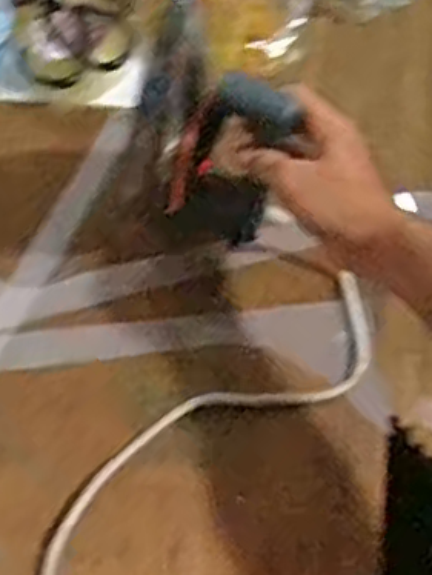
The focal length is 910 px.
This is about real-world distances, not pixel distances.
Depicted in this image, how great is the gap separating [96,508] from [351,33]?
549mm

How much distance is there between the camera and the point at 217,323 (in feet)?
2.364

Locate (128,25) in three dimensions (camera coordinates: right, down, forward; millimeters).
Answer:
(-82, -244, 827)

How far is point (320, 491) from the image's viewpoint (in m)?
0.645

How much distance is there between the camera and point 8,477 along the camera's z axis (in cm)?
65.6

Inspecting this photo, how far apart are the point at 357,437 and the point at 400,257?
184 millimetres

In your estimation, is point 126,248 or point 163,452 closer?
point 163,452

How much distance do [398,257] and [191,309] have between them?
24.3 centimetres

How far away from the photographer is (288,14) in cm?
83.9

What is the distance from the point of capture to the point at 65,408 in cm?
67.2

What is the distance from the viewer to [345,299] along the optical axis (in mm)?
708

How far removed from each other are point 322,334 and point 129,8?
1.172ft

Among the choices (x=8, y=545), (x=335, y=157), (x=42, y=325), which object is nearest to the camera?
(x=335, y=157)

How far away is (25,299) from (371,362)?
271mm

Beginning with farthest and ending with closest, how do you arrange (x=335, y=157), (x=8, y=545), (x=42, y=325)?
(x=42, y=325), (x=8, y=545), (x=335, y=157)

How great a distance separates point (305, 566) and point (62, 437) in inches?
7.43

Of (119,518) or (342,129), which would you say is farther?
(119,518)

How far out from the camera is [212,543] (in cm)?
63.6

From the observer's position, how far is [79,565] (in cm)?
62.3

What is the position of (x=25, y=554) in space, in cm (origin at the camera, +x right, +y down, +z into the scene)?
(-12.5, 17.4, 63.0)

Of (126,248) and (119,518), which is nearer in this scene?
(119,518)

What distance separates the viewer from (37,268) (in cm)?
74.8

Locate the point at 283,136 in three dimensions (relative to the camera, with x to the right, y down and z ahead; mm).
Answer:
(44, -99, 584)
